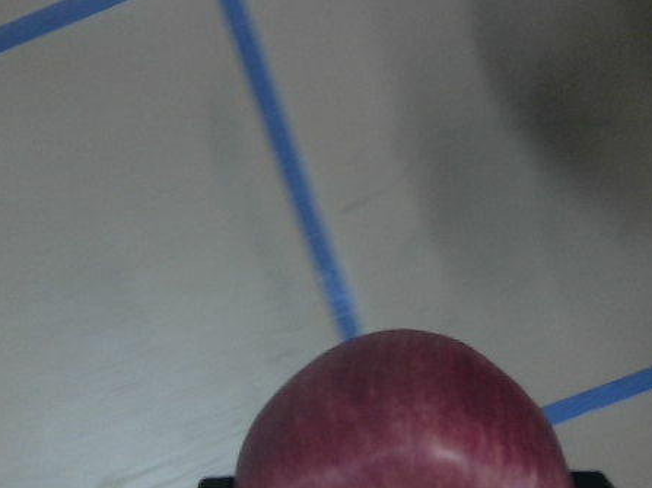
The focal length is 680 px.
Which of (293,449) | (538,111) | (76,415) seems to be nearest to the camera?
(293,449)

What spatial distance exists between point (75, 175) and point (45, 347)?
0.254 ft

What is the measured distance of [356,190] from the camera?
0.290 m

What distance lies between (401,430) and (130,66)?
22.0cm

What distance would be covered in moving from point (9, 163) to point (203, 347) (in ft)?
0.373

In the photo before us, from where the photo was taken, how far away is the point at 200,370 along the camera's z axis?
11.87 inches

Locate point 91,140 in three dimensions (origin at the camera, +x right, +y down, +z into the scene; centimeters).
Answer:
(-9.9, -4.4, 29.2)

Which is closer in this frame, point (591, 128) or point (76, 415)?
point (591, 128)

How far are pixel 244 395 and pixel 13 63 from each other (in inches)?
6.76

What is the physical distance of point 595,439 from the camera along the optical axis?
29.9 cm

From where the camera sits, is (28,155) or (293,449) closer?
(293,449)

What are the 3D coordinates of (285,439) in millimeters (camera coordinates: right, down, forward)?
(-8, 37, 128)

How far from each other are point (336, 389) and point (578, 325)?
196mm

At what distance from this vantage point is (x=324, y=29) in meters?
0.283

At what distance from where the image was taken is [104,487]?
12.17 inches

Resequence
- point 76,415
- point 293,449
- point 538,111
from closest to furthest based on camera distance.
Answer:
1. point 293,449
2. point 538,111
3. point 76,415

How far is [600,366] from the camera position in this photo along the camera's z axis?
0.296m

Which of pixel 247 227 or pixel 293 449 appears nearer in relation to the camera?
pixel 293 449

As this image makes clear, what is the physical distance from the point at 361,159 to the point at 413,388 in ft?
0.569

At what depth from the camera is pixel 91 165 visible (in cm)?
29.3

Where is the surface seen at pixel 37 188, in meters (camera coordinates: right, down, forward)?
(-0.123, -0.024, 0.295)

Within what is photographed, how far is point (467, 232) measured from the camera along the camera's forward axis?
291 millimetres

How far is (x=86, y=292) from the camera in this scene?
0.982 ft
